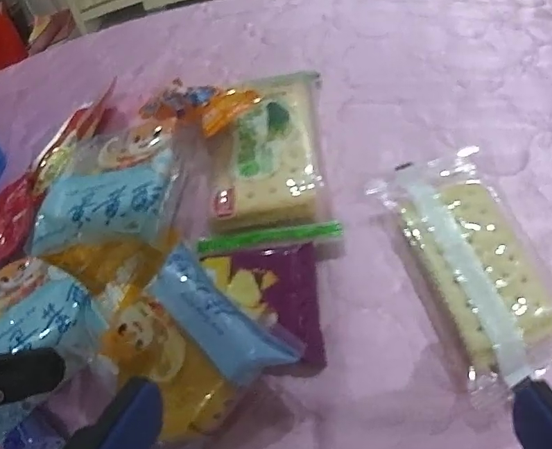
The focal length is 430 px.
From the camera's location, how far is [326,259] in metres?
0.18

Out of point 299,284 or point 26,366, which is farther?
point 299,284

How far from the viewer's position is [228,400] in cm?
13.6

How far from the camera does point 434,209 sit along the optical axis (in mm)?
175

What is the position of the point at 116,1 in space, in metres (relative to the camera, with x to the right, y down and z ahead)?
(-0.638, -0.856, 1.394)

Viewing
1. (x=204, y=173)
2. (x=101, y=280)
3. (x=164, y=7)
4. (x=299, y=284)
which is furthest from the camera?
(x=164, y=7)

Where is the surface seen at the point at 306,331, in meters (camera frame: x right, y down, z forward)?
(0.011, 0.041, 0.158)

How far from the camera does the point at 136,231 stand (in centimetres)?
18.1

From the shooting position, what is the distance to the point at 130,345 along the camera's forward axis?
0.14 metres

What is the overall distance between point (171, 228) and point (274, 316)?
7.1cm

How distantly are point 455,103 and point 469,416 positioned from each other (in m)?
0.17

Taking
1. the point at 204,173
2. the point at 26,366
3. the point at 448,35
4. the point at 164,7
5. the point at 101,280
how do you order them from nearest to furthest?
the point at 26,366 < the point at 101,280 < the point at 204,173 < the point at 448,35 < the point at 164,7

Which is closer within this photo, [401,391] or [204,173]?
[401,391]

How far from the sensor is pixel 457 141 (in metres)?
0.21

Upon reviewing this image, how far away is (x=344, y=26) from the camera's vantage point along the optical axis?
302 millimetres

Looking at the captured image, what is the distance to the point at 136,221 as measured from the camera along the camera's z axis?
18.0cm

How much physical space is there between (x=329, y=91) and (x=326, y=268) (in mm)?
125

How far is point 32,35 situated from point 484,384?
211.6cm

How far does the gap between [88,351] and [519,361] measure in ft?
0.55

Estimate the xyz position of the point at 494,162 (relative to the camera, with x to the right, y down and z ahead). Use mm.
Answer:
(109, -34, 194)

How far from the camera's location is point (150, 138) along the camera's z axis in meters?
0.21

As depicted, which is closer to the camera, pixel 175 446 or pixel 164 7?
pixel 175 446

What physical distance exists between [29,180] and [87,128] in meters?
0.05
